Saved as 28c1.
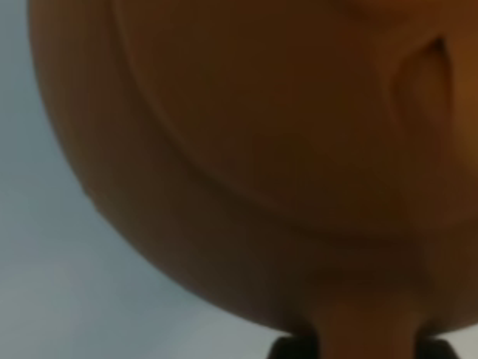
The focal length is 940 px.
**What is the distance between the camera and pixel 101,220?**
17.7 cm

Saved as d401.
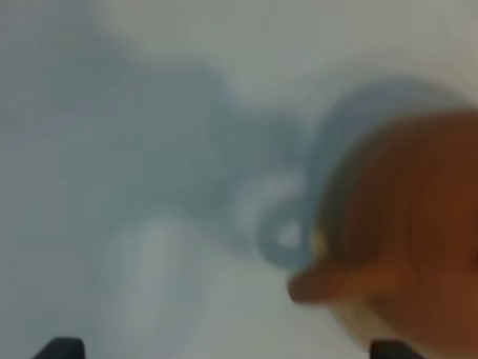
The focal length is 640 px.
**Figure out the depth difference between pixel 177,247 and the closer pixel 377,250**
4.9 cm

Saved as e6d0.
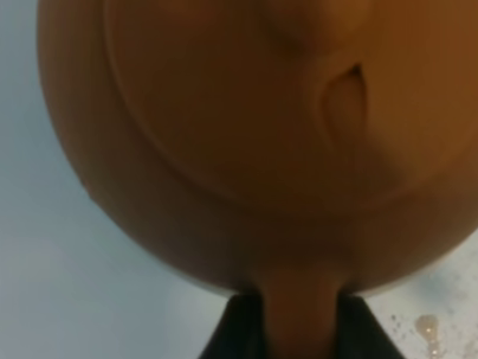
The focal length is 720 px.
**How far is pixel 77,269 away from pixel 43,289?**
1.0 cm

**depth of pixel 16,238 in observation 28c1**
18.0 cm

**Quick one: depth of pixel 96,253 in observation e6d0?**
18.5 cm

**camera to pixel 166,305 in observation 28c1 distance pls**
17.8 cm

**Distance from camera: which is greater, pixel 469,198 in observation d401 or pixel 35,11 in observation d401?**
Pixel 35,11 in observation d401

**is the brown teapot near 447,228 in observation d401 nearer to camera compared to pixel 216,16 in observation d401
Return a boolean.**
True

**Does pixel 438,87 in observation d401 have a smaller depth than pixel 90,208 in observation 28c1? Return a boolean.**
False

